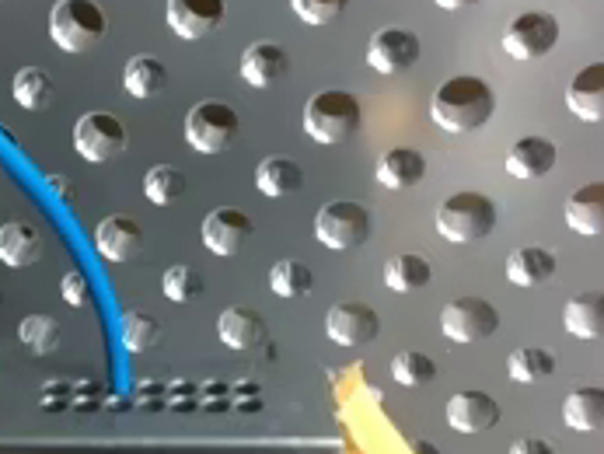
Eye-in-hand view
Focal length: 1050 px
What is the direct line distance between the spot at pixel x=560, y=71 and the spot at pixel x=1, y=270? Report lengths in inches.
4.1 in.
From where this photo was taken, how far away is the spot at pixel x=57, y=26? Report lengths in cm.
17.3 cm.
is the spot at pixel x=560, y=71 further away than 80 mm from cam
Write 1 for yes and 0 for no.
1
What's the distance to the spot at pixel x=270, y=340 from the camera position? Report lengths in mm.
198 mm.
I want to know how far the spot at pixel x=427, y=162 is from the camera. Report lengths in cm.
18.1 cm.
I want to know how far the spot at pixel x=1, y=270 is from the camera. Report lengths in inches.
7.7 in.
